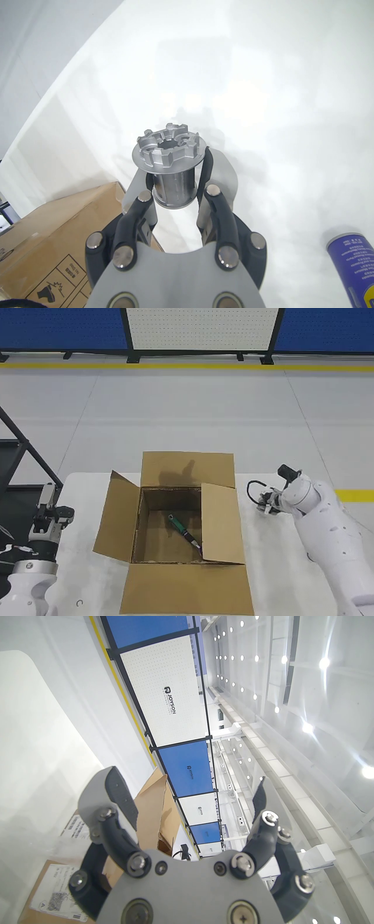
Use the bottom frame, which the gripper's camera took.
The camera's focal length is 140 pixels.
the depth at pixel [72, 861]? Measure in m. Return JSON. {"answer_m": 0.245}
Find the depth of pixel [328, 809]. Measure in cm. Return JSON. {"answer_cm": 417.4}
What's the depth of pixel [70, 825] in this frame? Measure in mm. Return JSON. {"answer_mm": 308}
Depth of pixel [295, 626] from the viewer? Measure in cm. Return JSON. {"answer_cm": 378.4}
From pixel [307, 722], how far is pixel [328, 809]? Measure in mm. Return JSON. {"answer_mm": 2917}
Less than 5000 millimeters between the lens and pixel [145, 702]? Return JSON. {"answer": true}
